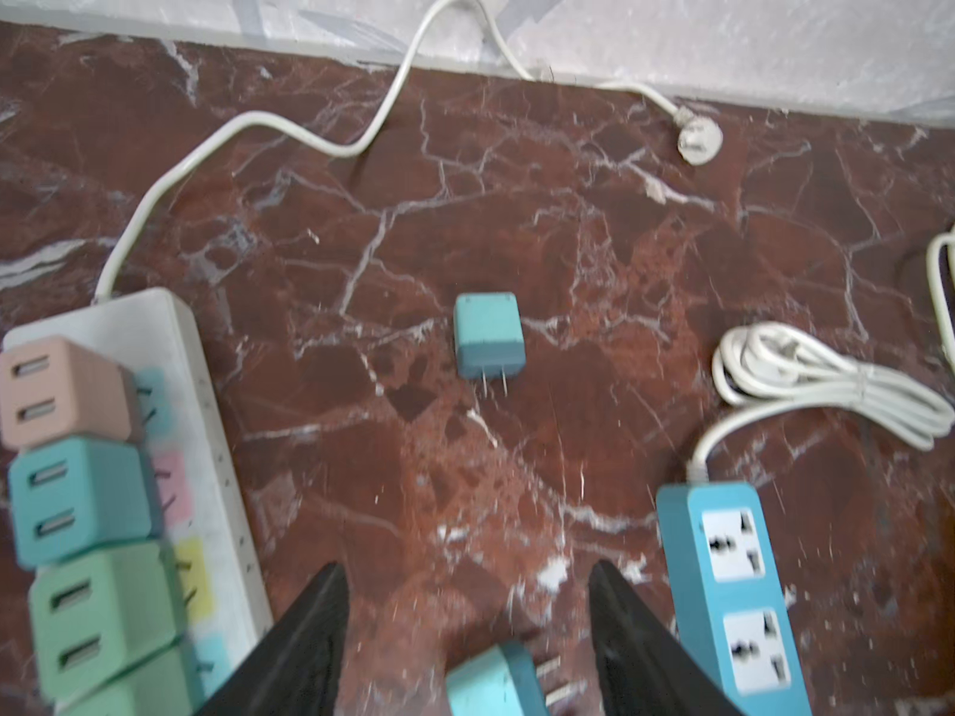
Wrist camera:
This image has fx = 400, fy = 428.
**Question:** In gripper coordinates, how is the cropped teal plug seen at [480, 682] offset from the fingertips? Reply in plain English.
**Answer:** You'd move 0.6 centimeters to the right, 13.6 centimeters down and 4.7 centimeters forward.

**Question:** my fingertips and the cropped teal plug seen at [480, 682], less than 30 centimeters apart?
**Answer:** yes

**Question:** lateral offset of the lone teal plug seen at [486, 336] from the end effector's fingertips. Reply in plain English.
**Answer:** 1.1 centimeters to the right or so.

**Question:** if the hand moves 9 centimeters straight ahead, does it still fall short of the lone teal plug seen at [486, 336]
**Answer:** yes

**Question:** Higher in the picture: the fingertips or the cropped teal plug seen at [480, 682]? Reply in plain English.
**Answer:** In the picture, the fingertips appear higher than the cropped teal plug seen at [480, 682].

